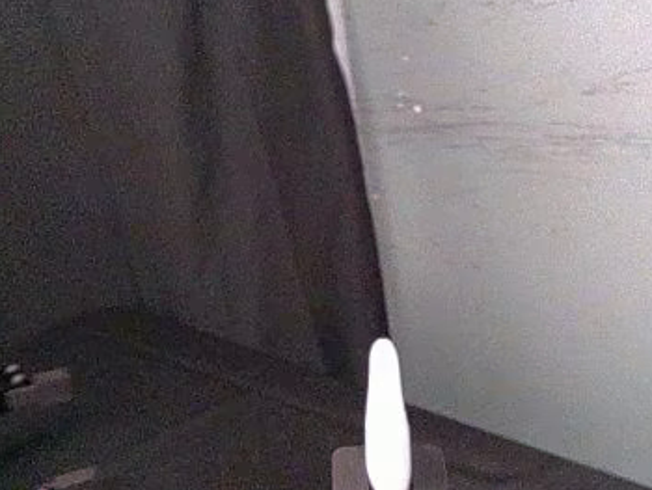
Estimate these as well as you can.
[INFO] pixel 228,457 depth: 54.5 cm
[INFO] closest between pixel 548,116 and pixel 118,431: pixel 118,431
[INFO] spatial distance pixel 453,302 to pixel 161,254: 36.7 cm
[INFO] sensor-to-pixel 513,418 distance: 90.9 cm
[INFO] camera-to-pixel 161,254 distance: 91.3 cm
